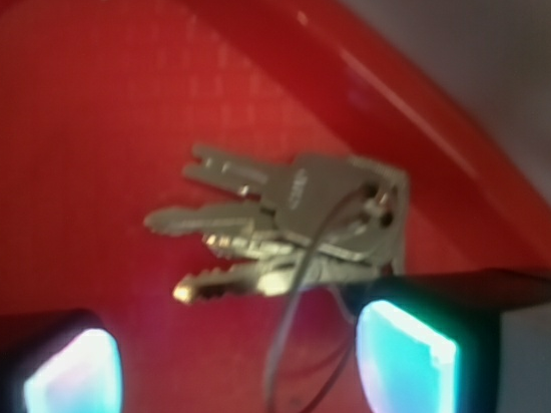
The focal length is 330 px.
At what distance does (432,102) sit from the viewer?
83 millimetres

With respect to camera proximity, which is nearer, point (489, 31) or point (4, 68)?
point (4, 68)

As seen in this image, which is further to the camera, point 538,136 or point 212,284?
point 538,136

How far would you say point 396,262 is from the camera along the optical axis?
87 millimetres

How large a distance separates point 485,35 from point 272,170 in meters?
0.087

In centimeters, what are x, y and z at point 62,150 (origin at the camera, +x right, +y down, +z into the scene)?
(-5.5, -1.5, 7.9)

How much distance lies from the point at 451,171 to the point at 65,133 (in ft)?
0.324

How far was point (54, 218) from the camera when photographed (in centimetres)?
7.7

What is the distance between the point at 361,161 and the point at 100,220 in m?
0.069

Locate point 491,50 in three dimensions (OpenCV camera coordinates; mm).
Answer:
(70, -51, 108)

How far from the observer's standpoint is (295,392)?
8.4 centimetres

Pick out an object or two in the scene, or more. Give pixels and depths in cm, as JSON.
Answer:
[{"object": "silver keys", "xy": [289, 219], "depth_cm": 8.3}]

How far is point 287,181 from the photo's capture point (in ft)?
0.281

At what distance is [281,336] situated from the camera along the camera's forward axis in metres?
0.085

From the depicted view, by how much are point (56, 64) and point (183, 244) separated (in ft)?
0.195

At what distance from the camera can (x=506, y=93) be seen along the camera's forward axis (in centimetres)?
10.7

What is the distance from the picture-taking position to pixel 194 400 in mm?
79
